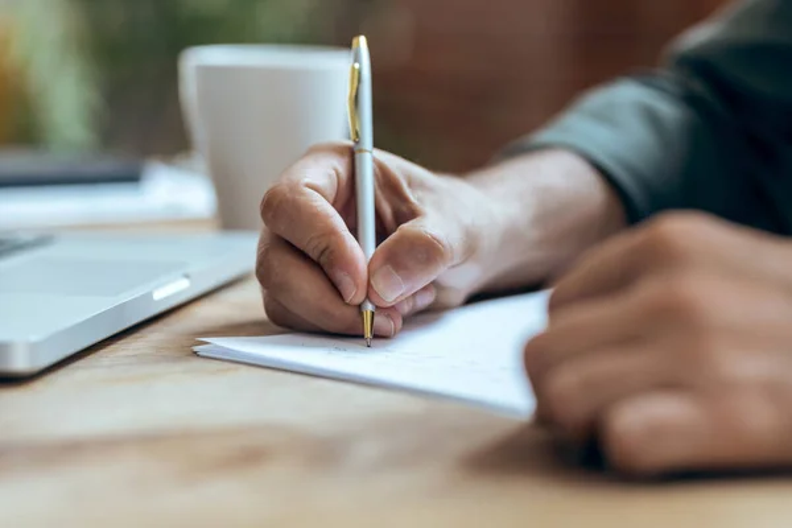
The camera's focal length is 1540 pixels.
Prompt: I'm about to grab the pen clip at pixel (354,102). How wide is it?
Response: 0.4 cm

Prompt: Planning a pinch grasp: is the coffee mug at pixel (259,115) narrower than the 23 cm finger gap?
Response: Yes

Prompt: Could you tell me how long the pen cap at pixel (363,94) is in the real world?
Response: 4.8 cm

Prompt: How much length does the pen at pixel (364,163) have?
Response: 13.0 cm

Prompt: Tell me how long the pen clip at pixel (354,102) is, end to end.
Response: 3.3 cm

